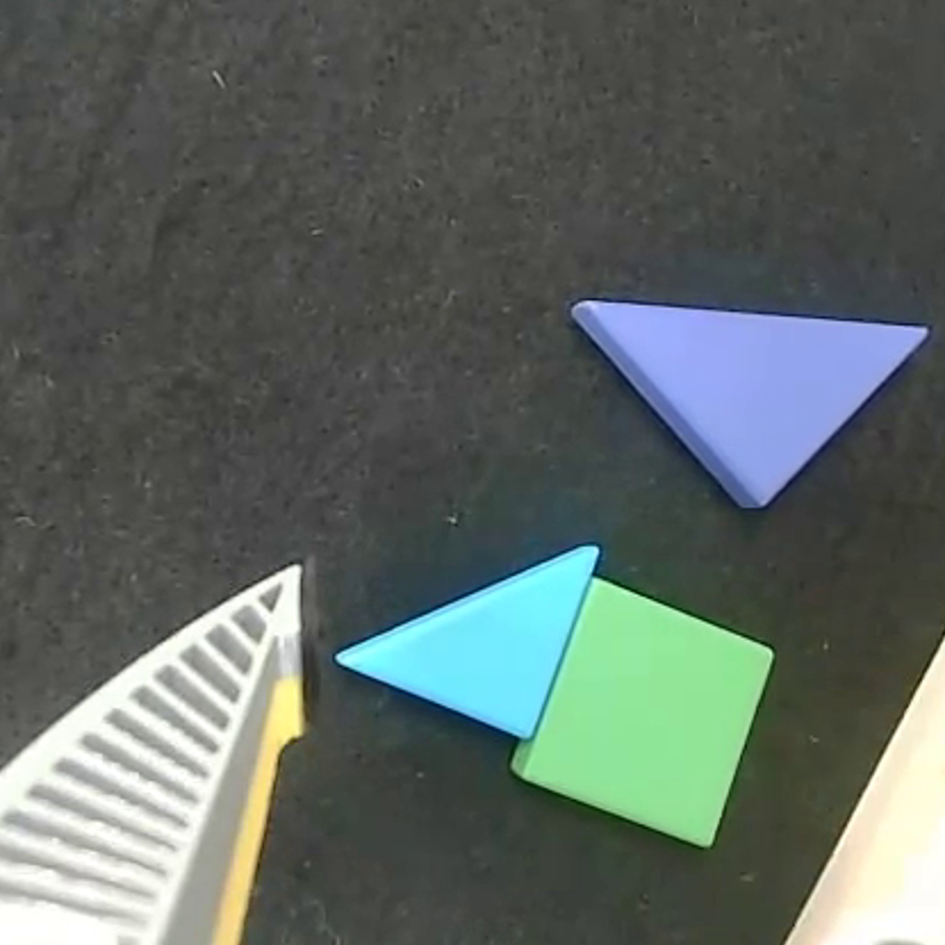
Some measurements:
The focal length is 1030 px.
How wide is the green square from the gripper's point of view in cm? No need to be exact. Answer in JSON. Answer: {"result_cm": 3}
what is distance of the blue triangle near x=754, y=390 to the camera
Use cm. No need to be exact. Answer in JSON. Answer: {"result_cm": 18}
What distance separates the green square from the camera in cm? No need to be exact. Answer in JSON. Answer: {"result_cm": 17}
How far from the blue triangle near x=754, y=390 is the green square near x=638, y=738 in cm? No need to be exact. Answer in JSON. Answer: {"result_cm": 6}
